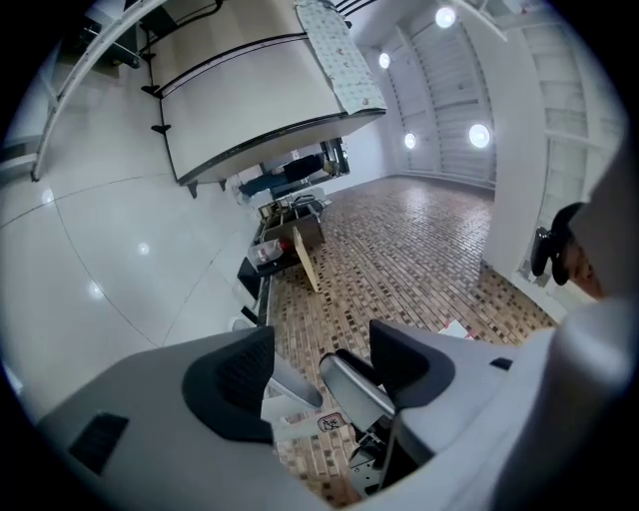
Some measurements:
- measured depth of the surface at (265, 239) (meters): 2.10
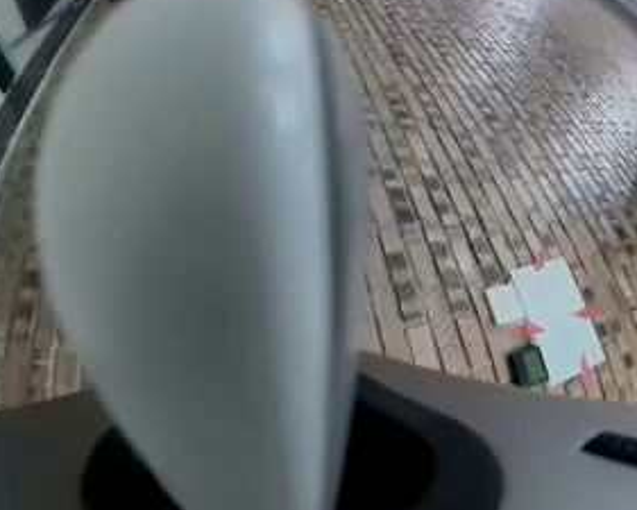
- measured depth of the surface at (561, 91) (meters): 1.26
